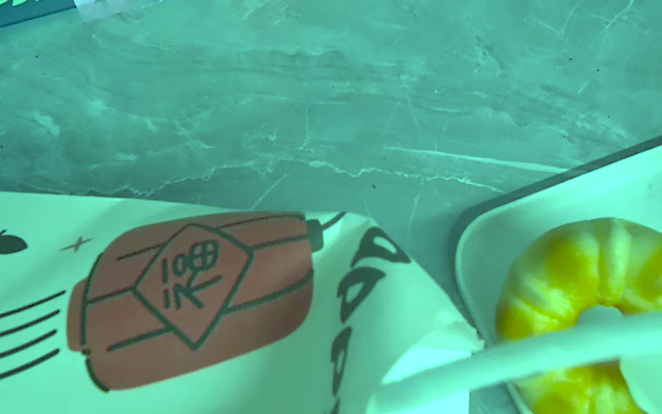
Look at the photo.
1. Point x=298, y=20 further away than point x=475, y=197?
yes
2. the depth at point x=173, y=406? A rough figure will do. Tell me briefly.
Estimated at 18 cm.
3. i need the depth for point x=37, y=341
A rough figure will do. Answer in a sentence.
I'd estimate 20 cm.
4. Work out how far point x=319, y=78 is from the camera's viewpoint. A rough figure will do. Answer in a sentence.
The camera is 37 cm from point x=319, y=78.
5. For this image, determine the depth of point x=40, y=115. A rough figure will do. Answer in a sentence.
I'd say 35 cm.
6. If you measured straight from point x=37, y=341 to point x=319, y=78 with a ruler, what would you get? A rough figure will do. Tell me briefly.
Somewhere around 23 cm.
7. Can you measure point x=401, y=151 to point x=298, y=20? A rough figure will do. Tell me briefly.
About 13 cm.
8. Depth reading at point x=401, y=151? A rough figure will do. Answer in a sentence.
It's roughly 34 cm from the lens.
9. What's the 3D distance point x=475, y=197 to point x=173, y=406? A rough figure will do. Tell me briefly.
Somewhere around 21 cm.
